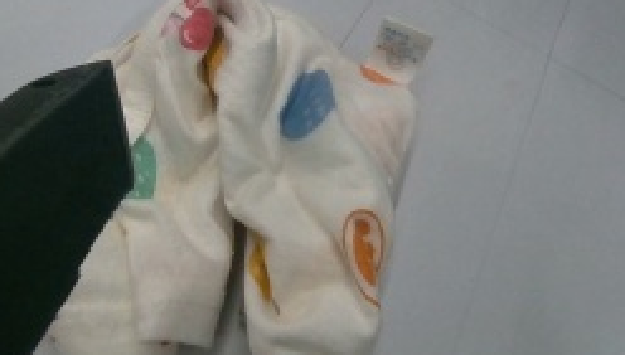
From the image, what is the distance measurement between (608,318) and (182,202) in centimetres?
16.6

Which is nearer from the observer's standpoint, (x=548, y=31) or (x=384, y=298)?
(x=384, y=298)

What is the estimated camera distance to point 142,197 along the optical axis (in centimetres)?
17.1

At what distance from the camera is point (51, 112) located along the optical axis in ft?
0.24

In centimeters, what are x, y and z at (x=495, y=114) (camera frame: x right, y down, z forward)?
(8.3, -2.9, 24.1)

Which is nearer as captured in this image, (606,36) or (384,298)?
(384,298)

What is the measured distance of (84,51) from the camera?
0.21m

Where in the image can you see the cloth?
(258, 207)

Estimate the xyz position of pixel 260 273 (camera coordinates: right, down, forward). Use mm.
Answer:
(-15, 28, 166)

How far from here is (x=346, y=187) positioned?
166 mm

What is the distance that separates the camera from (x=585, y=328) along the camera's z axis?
20.5cm

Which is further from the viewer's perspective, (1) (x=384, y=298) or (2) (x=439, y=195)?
(2) (x=439, y=195)

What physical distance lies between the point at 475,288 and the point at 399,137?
2.53 inches

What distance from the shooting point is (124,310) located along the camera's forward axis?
0.526ft

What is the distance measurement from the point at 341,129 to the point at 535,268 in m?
0.10

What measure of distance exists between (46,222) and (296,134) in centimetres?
11.2

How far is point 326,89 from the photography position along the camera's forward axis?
186 millimetres

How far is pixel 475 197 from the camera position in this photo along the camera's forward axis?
0.723ft
